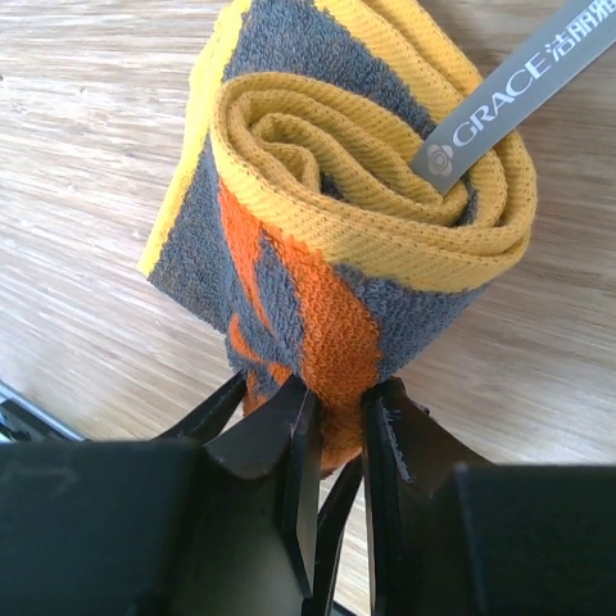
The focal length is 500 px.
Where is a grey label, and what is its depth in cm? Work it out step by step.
Location: (583, 31)
Opposite edges: (509, 55), (548, 98)
Apparent size = sqrt((548 - 509)**2 + (98 - 55)**2) = 58 px
True size ~ 1.2 cm
Distance from the camera = focal length * true size / apparent size = 500 * 1.2 / 58 = 10.3 cm
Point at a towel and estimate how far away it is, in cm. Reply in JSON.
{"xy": [300, 238], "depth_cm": 9.3}
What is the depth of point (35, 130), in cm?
24.1
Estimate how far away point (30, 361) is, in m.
0.40
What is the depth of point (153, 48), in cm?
17.5
